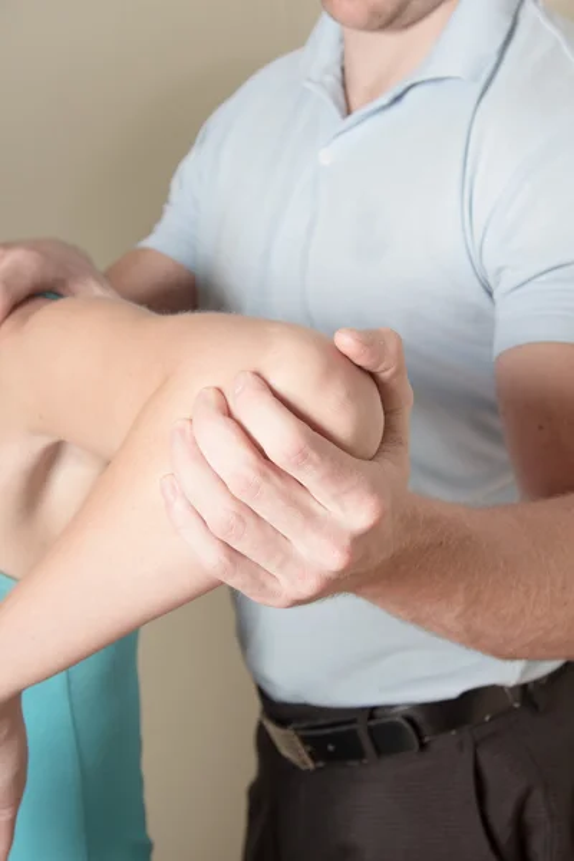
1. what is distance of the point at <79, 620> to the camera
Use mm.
The point at <79, 620> sits about 893 millimeters away.
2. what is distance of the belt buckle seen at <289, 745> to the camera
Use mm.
The belt buckle seen at <289, 745> sits about 1292 millimeters away.
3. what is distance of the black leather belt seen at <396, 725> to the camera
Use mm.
The black leather belt seen at <396, 725> sits about 1229 millimeters away.
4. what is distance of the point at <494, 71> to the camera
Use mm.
The point at <494, 71> sits about 1122 millimeters away.
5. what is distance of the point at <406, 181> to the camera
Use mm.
The point at <406, 181> sits about 1144 millimeters away.
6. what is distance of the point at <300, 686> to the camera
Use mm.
The point at <300, 686> sits about 1258 millimeters away.
